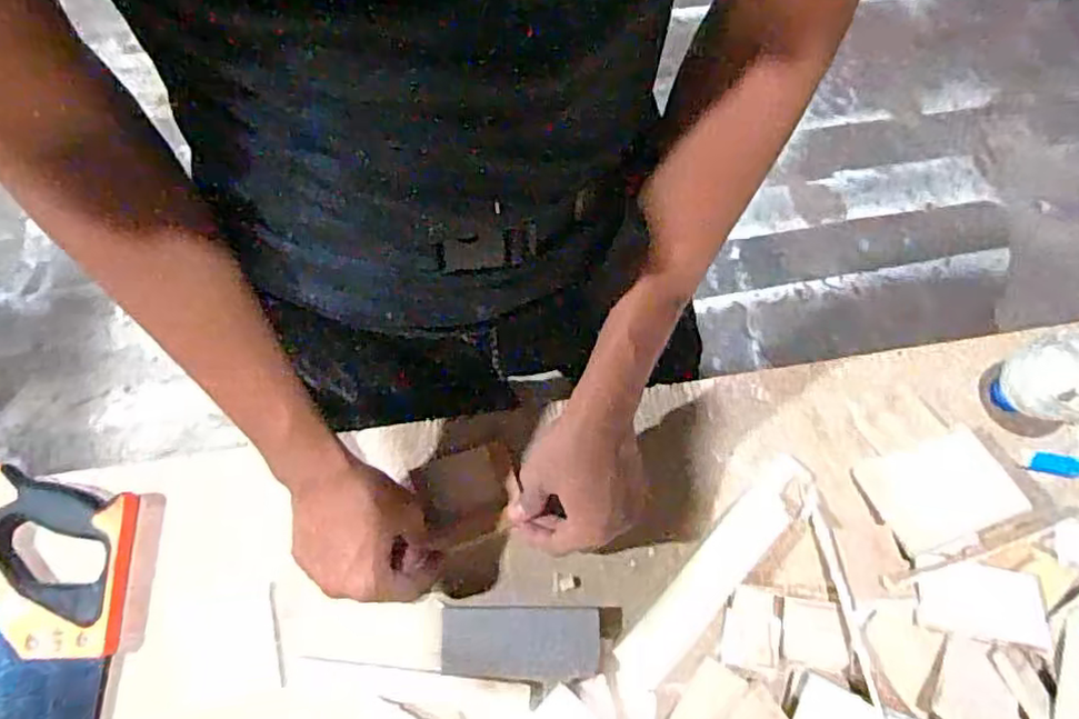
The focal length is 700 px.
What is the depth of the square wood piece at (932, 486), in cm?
56.5
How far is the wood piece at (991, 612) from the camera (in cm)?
51.8
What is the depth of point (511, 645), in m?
0.54
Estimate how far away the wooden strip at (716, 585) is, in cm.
55.6
